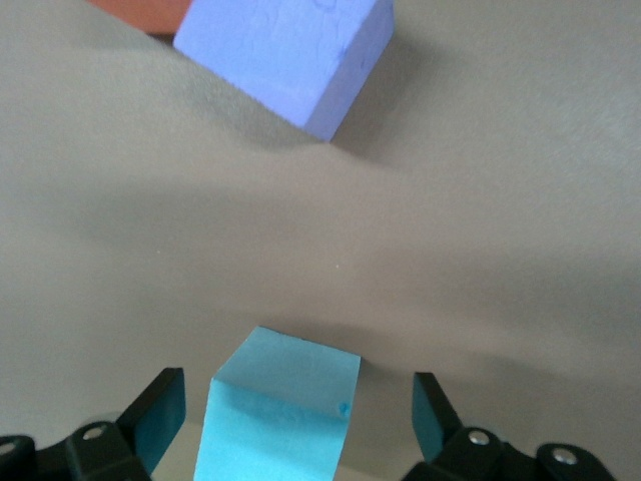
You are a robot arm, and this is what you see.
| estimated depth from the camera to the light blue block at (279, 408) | 16.3 cm |
